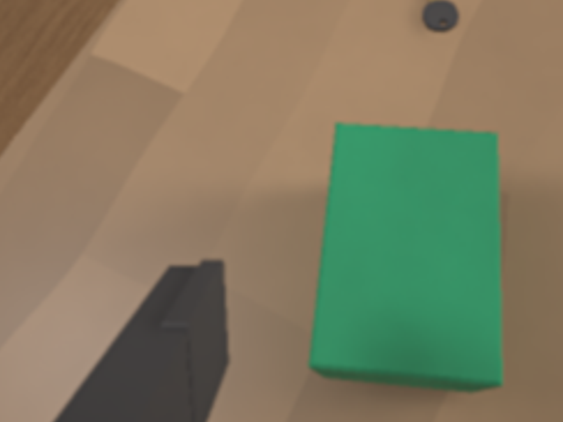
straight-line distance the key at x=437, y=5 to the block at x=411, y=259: 16.0 centimeters.
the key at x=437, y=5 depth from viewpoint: 28.7 centimeters.
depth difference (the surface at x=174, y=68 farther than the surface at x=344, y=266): 11.0 centimeters.
